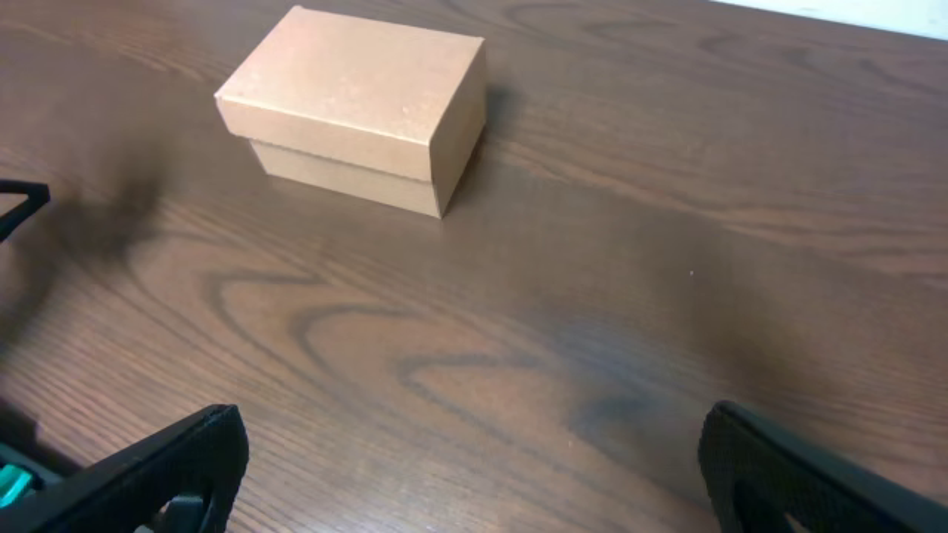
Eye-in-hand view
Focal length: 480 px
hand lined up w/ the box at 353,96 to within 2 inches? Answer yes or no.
no
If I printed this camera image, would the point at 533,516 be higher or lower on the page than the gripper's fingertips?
lower
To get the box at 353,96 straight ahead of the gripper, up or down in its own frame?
up
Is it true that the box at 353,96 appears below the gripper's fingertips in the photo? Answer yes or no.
no
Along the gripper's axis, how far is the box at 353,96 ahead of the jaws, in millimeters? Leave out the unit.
336
